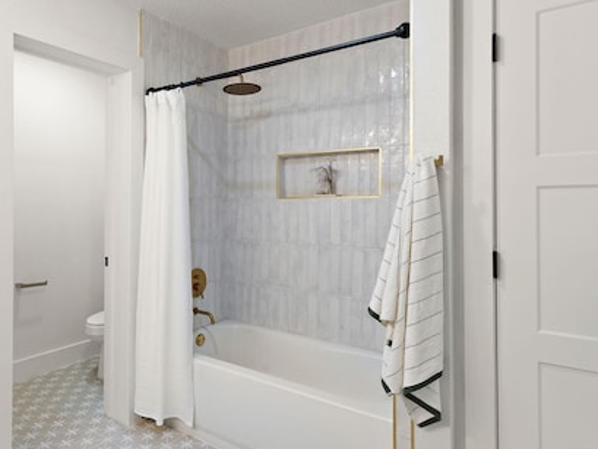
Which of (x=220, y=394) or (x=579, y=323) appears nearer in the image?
(x=579, y=323)

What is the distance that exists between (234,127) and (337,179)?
0.98 m

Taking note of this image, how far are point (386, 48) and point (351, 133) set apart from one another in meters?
0.58

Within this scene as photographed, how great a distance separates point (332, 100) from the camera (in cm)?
293

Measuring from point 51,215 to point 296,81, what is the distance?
230 centimetres

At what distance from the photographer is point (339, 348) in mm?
2840

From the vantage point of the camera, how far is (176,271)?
2.46 m

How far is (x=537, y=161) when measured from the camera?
1558 mm

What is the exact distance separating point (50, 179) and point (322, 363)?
262 centimetres

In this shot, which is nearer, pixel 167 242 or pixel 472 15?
pixel 472 15

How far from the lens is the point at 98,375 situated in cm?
325

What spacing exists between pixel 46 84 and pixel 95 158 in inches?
29.4

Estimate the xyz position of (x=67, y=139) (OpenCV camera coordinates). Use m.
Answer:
(-2.02, -0.74, 3.43)

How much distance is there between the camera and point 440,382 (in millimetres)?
1678

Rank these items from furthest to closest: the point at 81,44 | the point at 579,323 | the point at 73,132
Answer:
the point at 73,132 → the point at 81,44 → the point at 579,323

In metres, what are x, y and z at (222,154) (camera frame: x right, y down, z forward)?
(-0.62, -0.57, 3.31)

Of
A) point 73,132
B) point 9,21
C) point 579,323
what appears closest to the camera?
point 579,323

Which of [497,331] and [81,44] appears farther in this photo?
[81,44]

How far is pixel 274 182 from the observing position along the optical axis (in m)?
3.19

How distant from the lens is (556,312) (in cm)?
157

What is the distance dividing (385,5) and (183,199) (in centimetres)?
179

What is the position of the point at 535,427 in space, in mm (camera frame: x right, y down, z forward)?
(805, 697, 1597)

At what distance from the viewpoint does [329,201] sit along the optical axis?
2.96 m
